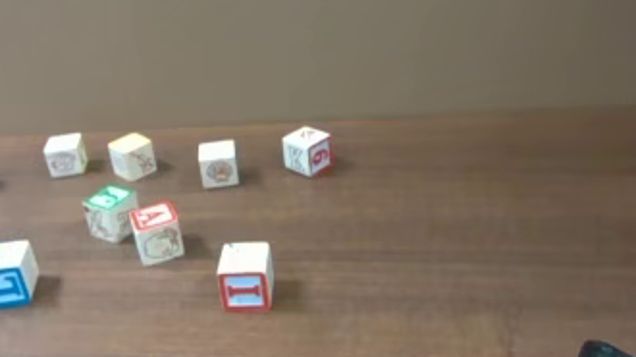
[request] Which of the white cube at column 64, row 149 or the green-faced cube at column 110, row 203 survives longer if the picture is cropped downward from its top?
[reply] the green-faced cube
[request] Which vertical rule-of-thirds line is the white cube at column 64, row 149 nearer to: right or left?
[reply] left
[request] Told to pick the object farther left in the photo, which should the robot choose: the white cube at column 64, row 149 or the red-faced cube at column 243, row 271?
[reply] the white cube
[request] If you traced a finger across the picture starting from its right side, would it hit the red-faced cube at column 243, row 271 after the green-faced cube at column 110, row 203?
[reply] no
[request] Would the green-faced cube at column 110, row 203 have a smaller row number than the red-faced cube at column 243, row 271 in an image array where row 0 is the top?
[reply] yes
